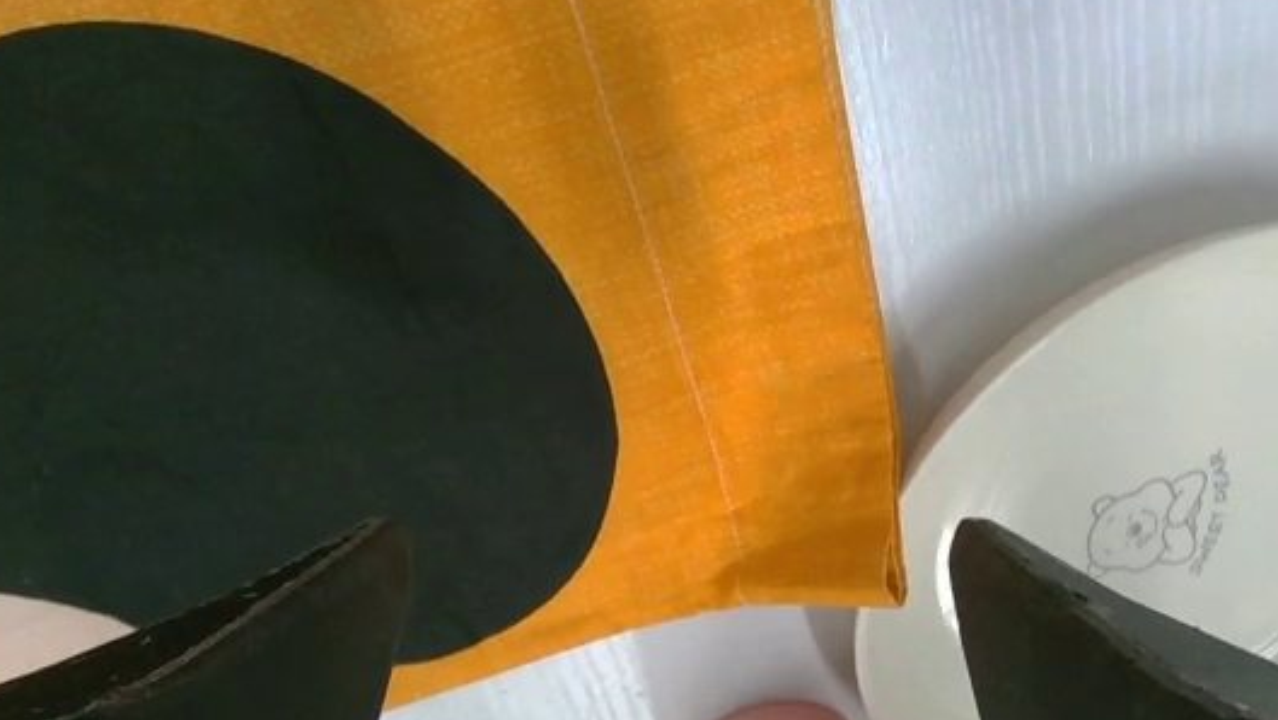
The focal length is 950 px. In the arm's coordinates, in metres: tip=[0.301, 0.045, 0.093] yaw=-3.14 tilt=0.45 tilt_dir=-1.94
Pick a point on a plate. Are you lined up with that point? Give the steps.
Plate: at (1228, 431)
Where the gripper would land: (623, 349)
Error right in the picture ~ 0.171 m
Error up in the picture ~ -0.038 m
Picture right, in the arm's axes = (cos(yaw), sin(yaw)) = (cos(-3.14), sin(-3.14)) = (-1.000, -0.002)
Picture up, in the arm's axes = (-sin(yaw), cos(yaw)) = (0.002, -1.000)
Move = error right * picture right + error up * picture up = 0.171 * (-1.000, -0.002) + (-0.038) * (0.002, -1.000) = (-0.171, 0.038) m
New position = tip + move = (0.301, 0.045) + (-0.171, 0.038) = (0.130, 0.083) m
Length of the move = sqrt((-0.171)**2 + 0.038**2) = 0.175 m
Lined up (within 0.02 m)? 0.175 >= 0.02, so no
